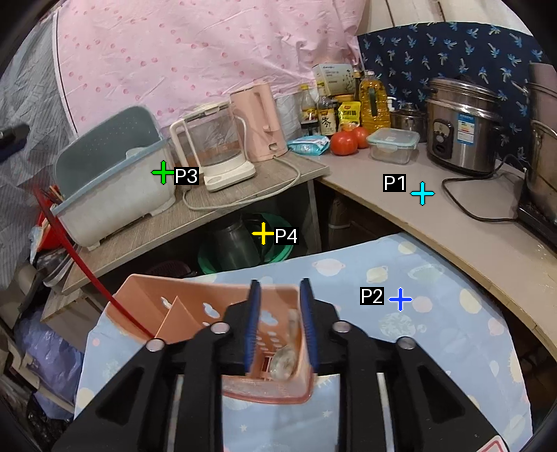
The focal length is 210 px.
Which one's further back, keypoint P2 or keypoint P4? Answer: keypoint P4
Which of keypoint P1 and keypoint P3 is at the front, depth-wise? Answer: keypoint P1
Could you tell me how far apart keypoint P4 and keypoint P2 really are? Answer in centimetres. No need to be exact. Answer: 52 centimetres
